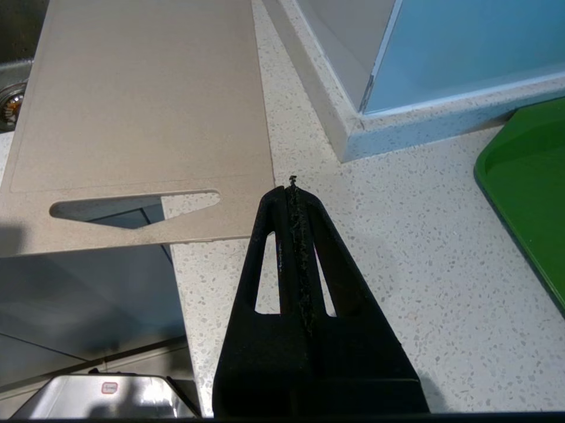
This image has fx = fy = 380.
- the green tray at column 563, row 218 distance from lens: 34.7 cm
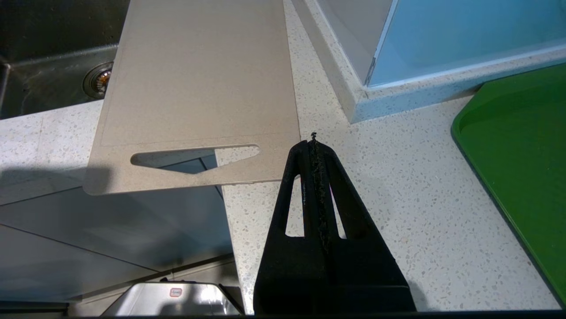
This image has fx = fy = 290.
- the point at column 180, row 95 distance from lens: 37.1 cm
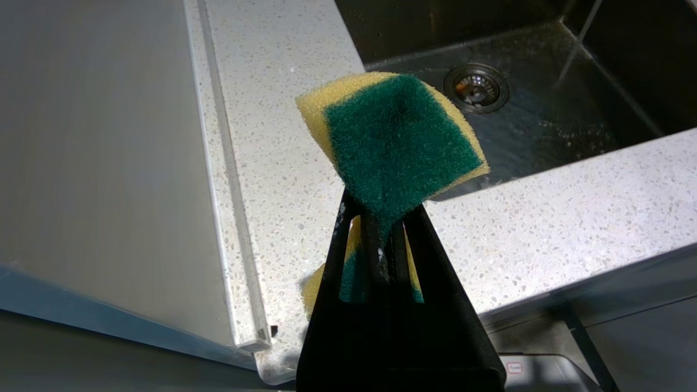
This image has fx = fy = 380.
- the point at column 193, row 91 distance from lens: 29.7 cm
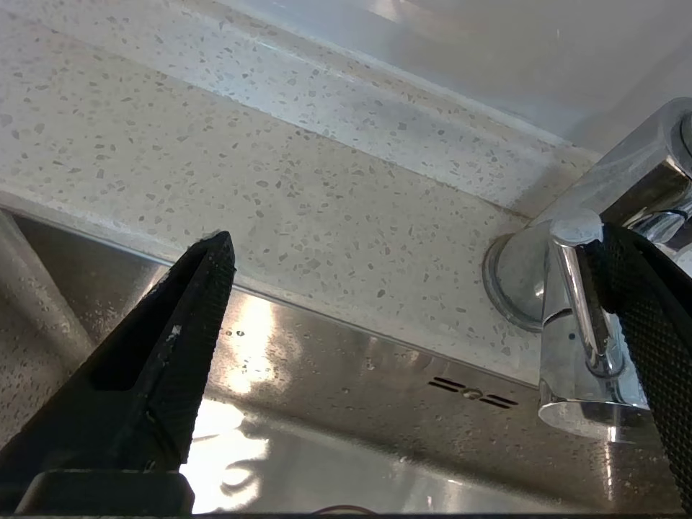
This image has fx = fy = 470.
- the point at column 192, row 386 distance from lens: 9.1 cm
